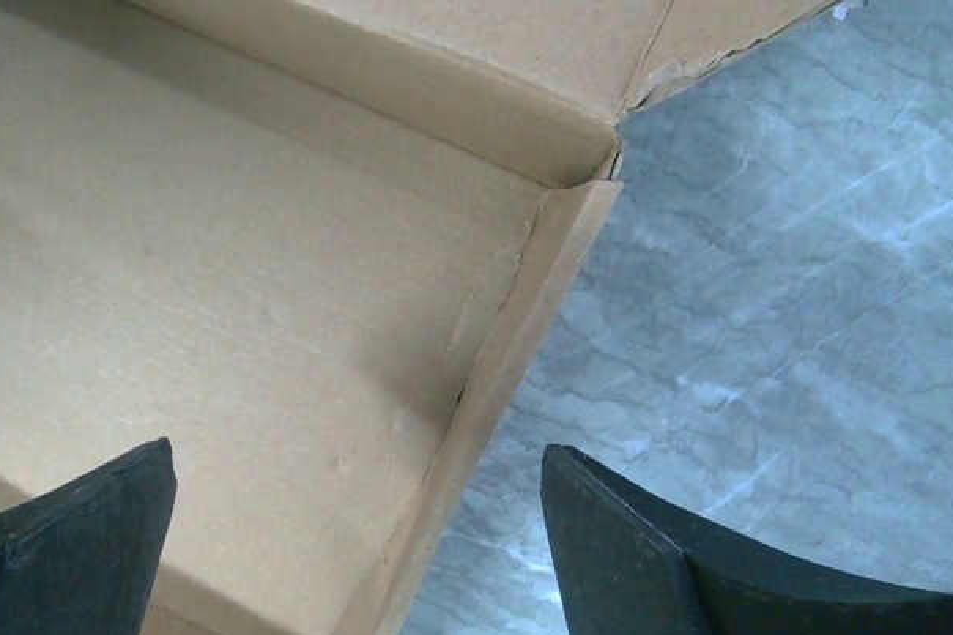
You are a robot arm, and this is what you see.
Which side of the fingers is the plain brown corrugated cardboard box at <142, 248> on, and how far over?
Looks like 71 millimetres left.

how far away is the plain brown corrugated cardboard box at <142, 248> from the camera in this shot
Roughly 214 millimetres from the viewpoint.

